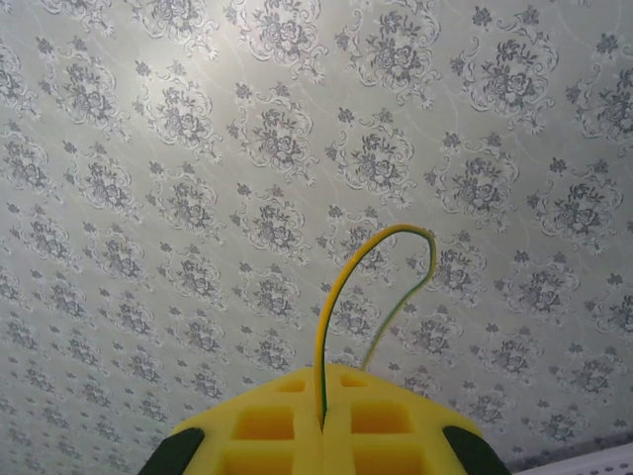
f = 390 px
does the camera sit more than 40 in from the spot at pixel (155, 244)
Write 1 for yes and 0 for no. 0
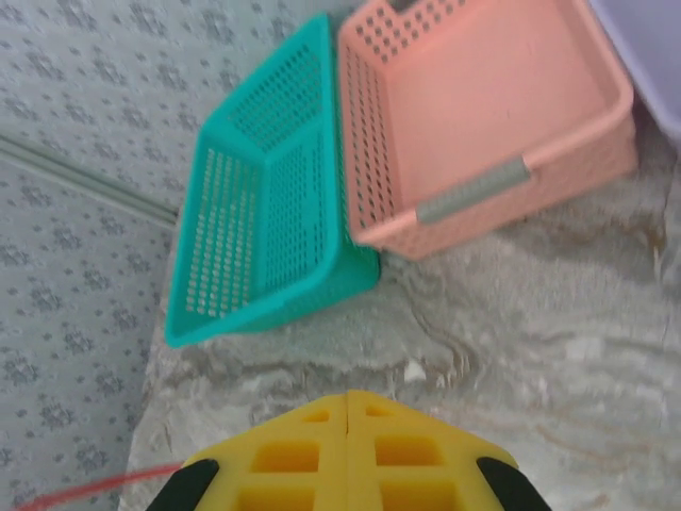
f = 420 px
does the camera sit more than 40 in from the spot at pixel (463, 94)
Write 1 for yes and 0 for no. 0
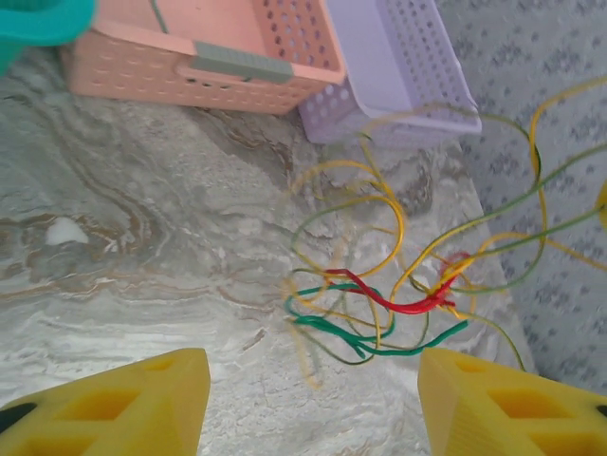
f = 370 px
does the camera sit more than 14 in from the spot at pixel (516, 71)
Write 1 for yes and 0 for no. 1
